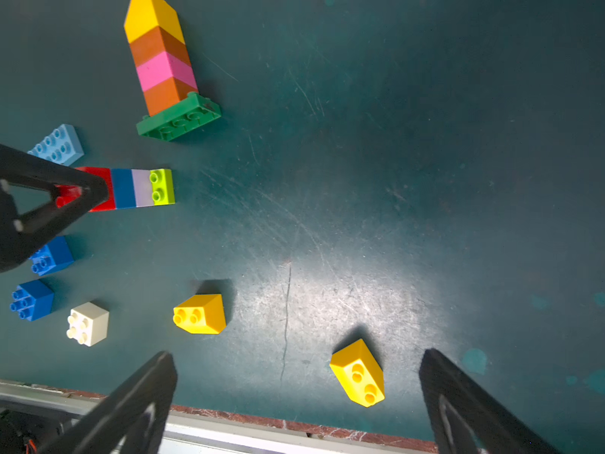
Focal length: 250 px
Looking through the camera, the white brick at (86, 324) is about 26.9 centimeters away.
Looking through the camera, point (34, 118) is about 27.9 centimeters away.
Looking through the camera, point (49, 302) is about 30.4 centimeters away.
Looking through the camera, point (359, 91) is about 19.8 centimeters away.
